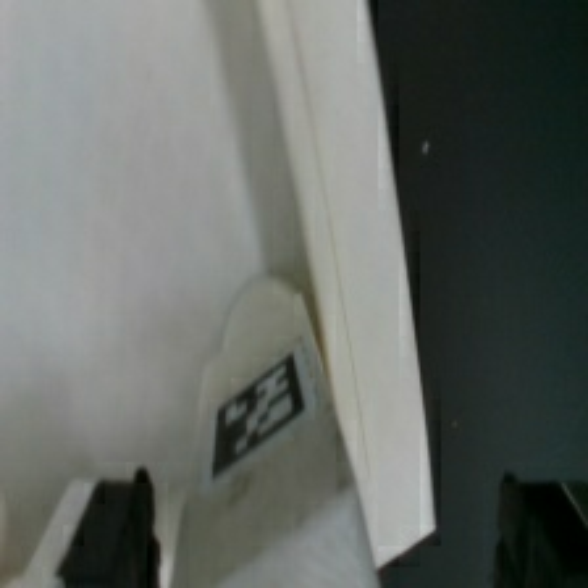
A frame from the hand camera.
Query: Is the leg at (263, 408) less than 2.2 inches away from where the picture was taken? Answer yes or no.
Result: No.
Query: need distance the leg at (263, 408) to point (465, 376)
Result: 4 inches.
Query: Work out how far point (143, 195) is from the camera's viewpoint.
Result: 5 inches.
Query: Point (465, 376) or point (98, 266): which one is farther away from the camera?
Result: Point (465, 376).
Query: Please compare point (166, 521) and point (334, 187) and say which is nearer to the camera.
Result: Point (334, 187).
